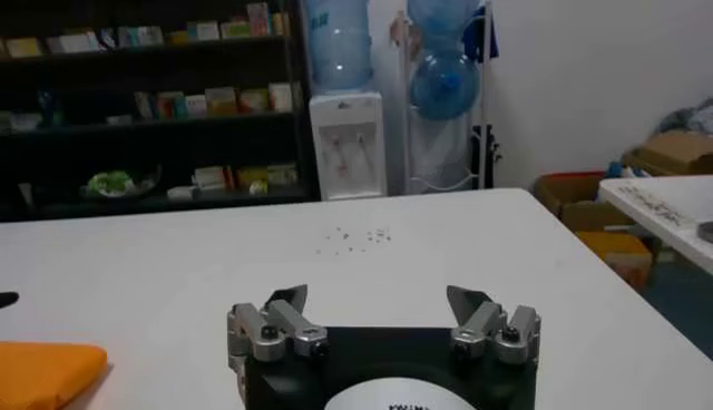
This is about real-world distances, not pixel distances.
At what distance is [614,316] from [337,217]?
0.427 meters

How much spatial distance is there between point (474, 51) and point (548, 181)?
0.870 metres

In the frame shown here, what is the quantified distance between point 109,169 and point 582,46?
8.286ft

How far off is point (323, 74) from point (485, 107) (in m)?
0.693

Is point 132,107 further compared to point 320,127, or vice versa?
point 132,107

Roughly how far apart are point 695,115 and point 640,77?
1.077 ft

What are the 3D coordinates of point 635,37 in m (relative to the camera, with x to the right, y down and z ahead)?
(1.313, -0.807, 1.727)

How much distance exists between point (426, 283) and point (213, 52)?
176.1 centimetres

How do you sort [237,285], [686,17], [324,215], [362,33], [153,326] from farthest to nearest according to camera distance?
[686,17] → [362,33] → [324,215] → [237,285] → [153,326]

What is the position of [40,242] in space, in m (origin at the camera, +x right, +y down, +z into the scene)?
(-0.601, 0.067, 0.679)

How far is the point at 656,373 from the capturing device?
1.016 feet

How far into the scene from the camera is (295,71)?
5.891 feet

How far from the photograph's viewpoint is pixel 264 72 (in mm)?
1815

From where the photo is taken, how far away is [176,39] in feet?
5.470

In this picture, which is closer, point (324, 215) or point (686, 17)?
point (324, 215)

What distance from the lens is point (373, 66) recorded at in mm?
1772

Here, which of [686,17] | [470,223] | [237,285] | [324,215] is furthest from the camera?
[686,17]

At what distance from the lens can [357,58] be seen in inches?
59.52

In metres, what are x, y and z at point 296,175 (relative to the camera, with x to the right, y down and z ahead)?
(-0.328, -0.160, 1.882)

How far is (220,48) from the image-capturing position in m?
1.720

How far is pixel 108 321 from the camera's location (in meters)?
0.444

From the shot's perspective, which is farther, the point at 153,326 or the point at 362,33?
the point at 362,33

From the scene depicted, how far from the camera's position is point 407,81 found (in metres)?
1.534
